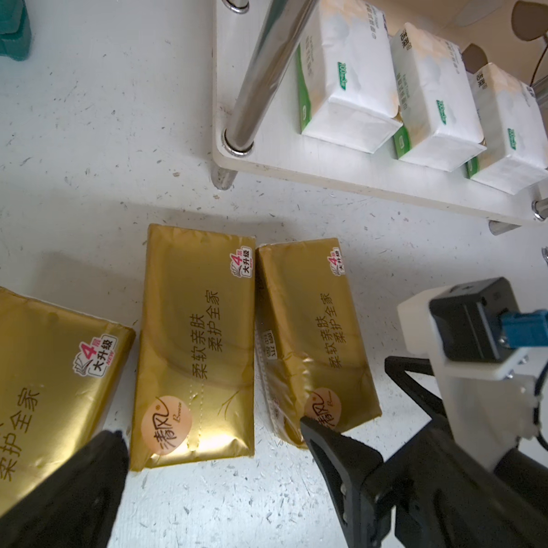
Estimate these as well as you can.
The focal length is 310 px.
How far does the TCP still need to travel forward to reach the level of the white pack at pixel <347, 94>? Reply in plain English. Ignoring sideways offset, the white pack at pixel <347, 94> is ahead of the fingertips along the gripper's axis by 9.4 inches.
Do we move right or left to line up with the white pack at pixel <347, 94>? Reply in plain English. To line up with the white pack at pixel <347, 94>, the gripper must shift right.
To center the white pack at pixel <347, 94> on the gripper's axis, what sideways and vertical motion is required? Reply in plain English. In the end effector's frame, pointing the fingers straight at the white pack at pixel <347, 94> calls for a shift of 2.6 inches to the right and 3.9 inches up.
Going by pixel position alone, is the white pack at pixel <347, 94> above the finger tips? Yes.
